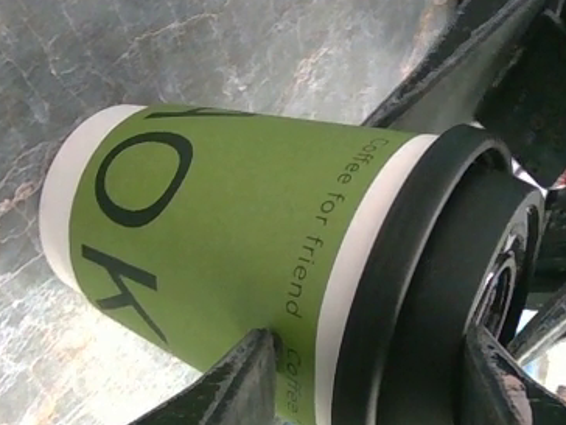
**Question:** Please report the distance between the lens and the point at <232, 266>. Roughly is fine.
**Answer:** 15 centimeters

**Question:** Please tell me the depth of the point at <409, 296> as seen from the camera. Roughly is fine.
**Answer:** 13 centimeters

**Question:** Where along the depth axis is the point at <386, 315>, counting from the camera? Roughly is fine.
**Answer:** 13 centimeters

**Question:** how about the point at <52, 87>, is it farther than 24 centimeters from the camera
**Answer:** No

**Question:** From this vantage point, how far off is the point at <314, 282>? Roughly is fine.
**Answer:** 13 centimeters

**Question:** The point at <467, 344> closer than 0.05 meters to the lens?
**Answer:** No

